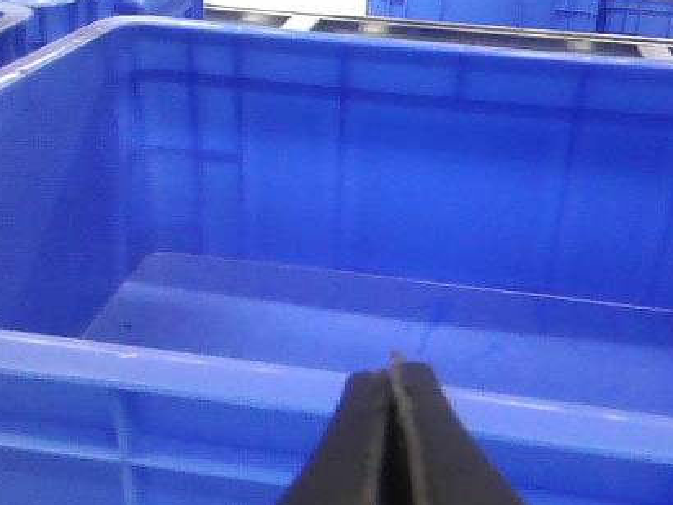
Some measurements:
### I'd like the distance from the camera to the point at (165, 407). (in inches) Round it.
8

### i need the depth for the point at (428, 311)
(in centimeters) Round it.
50

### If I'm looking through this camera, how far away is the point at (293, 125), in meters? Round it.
0.49

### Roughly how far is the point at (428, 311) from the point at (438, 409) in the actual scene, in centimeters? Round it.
41

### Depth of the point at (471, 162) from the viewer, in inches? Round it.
19

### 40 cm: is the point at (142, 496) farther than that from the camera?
no

